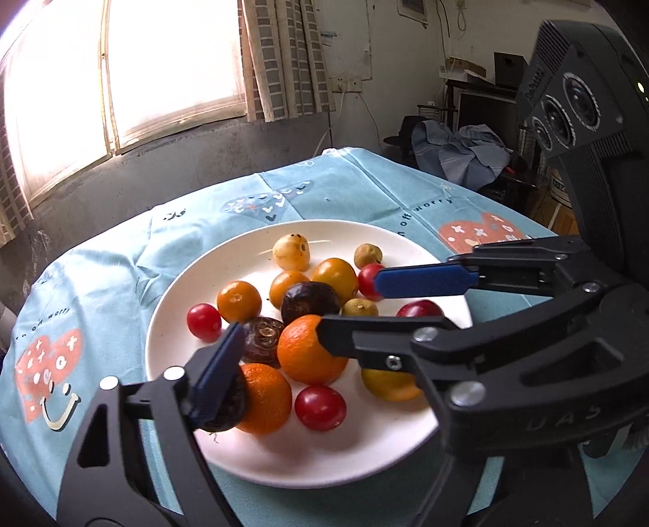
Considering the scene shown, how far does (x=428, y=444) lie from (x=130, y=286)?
13.24 inches

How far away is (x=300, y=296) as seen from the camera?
16.7 centimetres

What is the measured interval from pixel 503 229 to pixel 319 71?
840mm

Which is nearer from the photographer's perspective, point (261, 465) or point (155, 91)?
point (261, 465)

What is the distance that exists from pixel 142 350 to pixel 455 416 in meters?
0.247

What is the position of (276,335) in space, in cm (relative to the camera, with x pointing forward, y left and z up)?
(16.7, 3.3, -5.4)

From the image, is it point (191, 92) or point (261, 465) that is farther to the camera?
point (191, 92)

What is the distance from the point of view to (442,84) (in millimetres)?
1129

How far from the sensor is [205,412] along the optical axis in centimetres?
6.1

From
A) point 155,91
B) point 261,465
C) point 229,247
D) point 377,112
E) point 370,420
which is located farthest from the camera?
point 377,112

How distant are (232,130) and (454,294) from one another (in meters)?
0.987

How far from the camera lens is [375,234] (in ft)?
0.855

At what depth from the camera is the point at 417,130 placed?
0.930 meters

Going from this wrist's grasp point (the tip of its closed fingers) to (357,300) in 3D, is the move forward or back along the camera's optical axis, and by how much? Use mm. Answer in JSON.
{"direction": "forward", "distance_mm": 55}

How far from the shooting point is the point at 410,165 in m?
1.072

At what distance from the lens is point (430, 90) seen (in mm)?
1130

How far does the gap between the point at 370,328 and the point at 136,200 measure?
1.023 metres

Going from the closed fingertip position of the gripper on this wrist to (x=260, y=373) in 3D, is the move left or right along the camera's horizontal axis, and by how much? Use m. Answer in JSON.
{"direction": "left", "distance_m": 0.036}

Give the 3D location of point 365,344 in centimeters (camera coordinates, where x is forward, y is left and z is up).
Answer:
(7.6, -1.3, -2.8)

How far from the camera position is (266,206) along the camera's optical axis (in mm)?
358

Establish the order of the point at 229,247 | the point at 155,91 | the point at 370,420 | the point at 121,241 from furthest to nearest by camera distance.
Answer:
the point at 155,91 → the point at 121,241 → the point at 229,247 → the point at 370,420

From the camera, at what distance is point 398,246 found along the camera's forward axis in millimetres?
245

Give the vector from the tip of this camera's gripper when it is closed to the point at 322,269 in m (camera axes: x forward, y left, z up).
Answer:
(0.074, 0.002, 0.025)

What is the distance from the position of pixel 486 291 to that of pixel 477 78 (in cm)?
136.3

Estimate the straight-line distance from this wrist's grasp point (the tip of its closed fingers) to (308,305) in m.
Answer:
0.035

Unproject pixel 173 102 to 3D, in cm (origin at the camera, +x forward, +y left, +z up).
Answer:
(67.0, 56.3, 57.8)

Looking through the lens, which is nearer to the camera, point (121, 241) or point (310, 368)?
point (310, 368)
